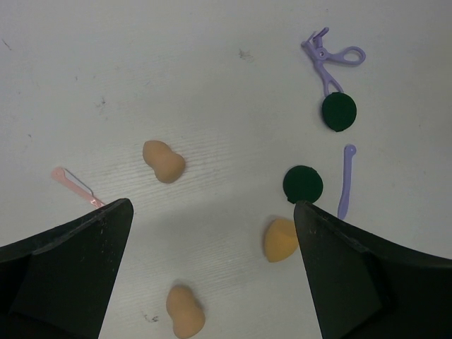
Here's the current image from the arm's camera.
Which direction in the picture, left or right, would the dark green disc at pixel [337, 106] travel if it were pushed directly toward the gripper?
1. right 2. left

2. left

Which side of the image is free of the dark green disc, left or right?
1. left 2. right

1. left

